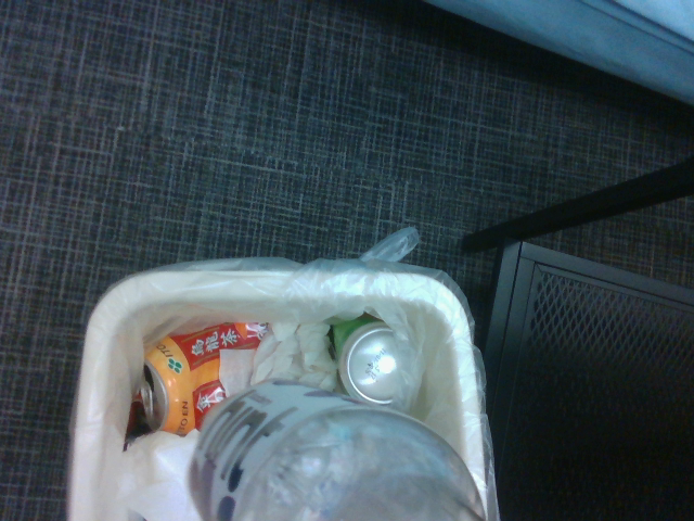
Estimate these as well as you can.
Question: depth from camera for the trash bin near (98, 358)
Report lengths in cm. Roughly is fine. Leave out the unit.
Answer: 35

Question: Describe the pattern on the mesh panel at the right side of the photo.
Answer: The dark panel has a repeating diamond-shaped mesh pattern.

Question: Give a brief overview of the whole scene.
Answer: The view looks down at a white bin lined with a clear plastic bag, holding drink cans and crumpled white paper or tissue. A clear plastic bottle is in the foreground over the bin. The bin stands on a dark carpet beside a black piece of furniture with a mesh panel, and a light blue surface is visible at the top right.

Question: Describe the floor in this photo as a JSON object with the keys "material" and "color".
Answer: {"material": "carpet", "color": "dark grey-blue with lighter streaks"}

